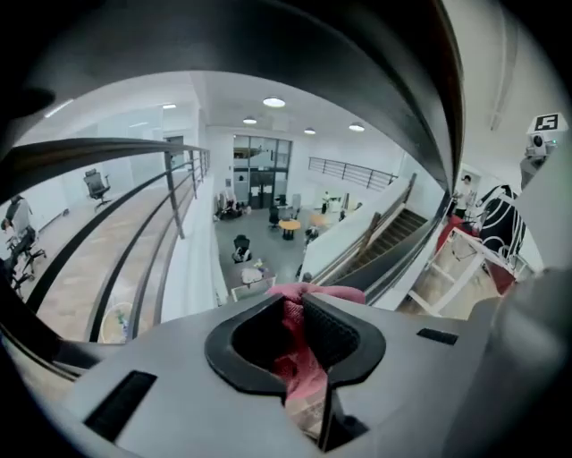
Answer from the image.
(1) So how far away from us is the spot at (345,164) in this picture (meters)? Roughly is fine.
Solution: 6.14 m
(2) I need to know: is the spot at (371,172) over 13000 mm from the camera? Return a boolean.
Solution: false
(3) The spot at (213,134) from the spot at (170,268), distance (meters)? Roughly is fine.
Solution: 7.33 m
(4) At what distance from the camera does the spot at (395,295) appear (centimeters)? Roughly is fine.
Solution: 93 cm
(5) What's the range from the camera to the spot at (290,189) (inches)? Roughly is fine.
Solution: 362 in
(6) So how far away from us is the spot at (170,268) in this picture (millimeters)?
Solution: 841 mm
